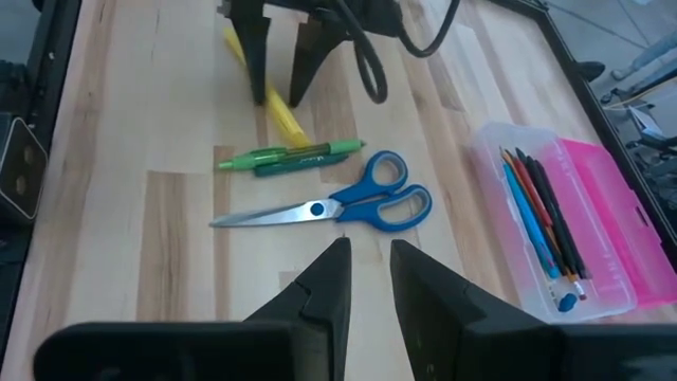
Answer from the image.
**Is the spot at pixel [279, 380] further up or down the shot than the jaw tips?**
down

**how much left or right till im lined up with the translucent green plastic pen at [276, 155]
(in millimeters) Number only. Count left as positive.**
+62

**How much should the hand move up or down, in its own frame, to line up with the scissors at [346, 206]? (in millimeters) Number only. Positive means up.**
-58

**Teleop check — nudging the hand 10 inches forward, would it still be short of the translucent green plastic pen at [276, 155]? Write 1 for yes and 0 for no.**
0

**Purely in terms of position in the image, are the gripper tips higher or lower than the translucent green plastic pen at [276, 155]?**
lower

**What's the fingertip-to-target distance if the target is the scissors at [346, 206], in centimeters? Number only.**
18.1

